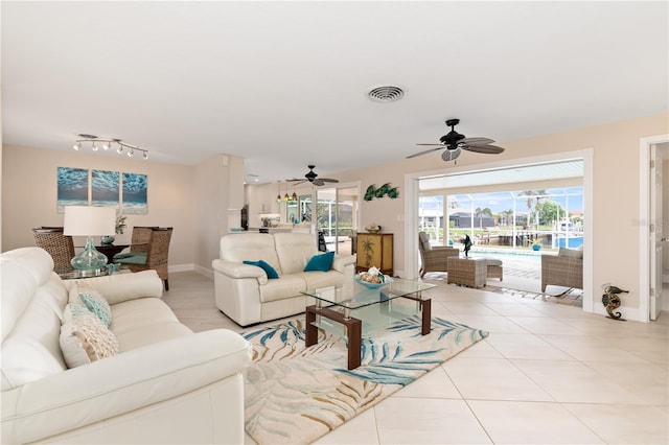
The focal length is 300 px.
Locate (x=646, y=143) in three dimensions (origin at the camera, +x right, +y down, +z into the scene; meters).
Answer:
(3.60, -0.91, 3.50)

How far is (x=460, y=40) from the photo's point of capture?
2.03 meters

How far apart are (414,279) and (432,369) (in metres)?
3.66

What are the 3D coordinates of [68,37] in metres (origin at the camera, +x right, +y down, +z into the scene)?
(-1.77, -1.24, 2.02)

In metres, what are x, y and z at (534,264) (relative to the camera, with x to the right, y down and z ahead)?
(5.46, 1.16, 8.26)

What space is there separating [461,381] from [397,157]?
4284 mm

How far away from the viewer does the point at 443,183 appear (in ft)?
31.2

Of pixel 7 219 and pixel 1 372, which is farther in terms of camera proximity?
pixel 7 219

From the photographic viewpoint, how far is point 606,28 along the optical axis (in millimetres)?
1928

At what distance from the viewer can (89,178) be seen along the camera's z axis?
5629 mm

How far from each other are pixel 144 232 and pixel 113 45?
391 cm

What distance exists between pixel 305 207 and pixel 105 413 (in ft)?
29.2

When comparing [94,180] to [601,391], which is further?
[94,180]

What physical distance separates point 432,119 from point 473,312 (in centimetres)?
244

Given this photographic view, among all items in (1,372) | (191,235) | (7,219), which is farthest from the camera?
(191,235)

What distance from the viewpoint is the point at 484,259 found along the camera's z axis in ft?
17.4

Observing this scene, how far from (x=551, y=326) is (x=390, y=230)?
3.42 meters

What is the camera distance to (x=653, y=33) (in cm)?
197

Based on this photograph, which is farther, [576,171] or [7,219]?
[576,171]

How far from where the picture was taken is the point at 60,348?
1279 mm

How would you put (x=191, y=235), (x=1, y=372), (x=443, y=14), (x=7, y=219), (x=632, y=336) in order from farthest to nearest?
(x=191, y=235) > (x=7, y=219) > (x=632, y=336) > (x=443, y=14) > (x=1, y=372)

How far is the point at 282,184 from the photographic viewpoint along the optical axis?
10055mm

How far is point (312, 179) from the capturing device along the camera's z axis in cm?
625
